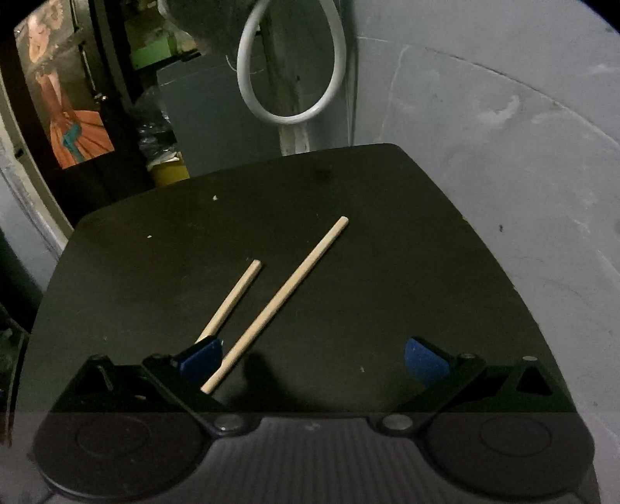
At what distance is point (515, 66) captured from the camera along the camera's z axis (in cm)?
11.5

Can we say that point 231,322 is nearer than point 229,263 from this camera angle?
Yes

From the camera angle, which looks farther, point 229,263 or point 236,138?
point 236,138

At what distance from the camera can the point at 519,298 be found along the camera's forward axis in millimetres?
171

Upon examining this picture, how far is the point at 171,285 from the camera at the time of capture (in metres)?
0.21

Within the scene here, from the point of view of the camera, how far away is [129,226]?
0.909 ft

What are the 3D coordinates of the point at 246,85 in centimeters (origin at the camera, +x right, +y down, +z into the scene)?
(-10.1, -27.9, 36.1)

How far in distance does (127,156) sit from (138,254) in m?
1.33

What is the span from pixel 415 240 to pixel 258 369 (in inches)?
5.98

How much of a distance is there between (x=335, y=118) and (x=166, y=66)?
61.5 cm

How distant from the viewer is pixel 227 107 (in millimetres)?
779

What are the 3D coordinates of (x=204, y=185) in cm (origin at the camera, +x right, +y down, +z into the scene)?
(-12.6, -9.7, 30.5)

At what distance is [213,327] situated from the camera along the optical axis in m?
0.18

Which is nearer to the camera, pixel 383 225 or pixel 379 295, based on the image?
pixel 379 295

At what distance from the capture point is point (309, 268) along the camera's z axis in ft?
0.68

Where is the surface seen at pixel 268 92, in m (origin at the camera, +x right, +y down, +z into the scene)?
(-0.094, -0.368, 0.510)

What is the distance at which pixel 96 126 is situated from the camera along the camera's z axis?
1009 millimetres

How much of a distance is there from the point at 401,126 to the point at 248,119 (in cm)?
66.7

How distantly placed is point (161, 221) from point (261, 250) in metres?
0.13

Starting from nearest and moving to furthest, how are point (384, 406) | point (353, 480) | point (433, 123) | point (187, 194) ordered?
point (353, 480) → point (384, 406) → point (433, 123) → point (187, 194)

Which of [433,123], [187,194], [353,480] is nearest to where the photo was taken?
[353,480]

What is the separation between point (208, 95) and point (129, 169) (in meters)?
0.79

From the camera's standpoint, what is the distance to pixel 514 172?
0.16m
